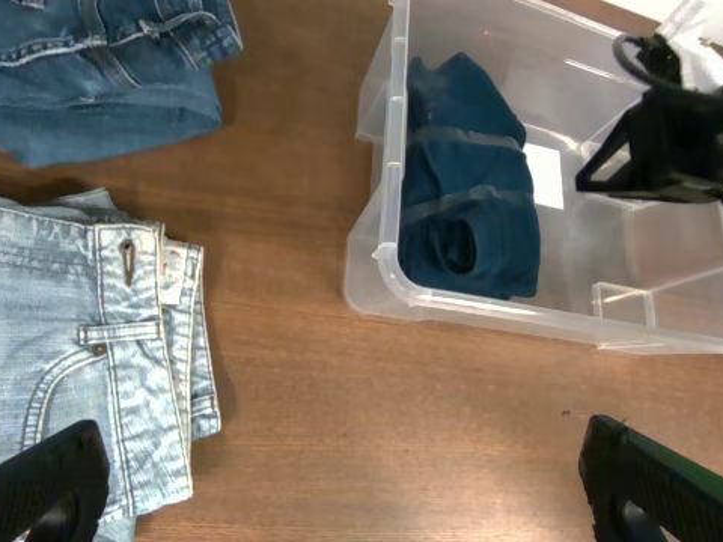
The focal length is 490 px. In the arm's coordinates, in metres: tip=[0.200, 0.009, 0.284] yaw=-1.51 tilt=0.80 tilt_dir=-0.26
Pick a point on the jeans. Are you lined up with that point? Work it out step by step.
Jeans: pixel (64, 82)
Spot straight below the gripper: (223, 424)
Error right in the picture ~ -0.130 m
Error up in the picture ~ 0.226 m
Picture right, in the arm's axes = (cos(yaw), sin(yaw)) = (cos(-1.51), sin(-1.51)) = (0.061, -0.998)
Picture up, in the arm's axes = (-sin(yaw), cos(yaw)) = (0.998, 0.061)
Move = error right * picture right + error up * picture up = -0.130 * (0.061, -0.998) + 0.226 * (0.998, 0.061) = (0.218, 0.144) m
Goal = tip + move = (0.200, 0.009) + (0.218, 0.144) = (0.418, 0.153) m
Distance to move = sqrt(0.218**2 + 0.144**2) = 0.261 m
Lined up (within 0.02 m)? 0.261 >= 0.02, so no
